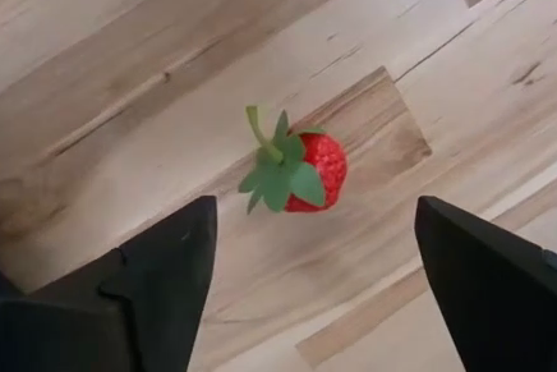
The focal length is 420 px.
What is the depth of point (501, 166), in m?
0.178
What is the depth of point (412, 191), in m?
0.175
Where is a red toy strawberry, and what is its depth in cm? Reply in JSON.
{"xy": [294, 179], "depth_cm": 13.4}
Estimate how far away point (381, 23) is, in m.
0.155
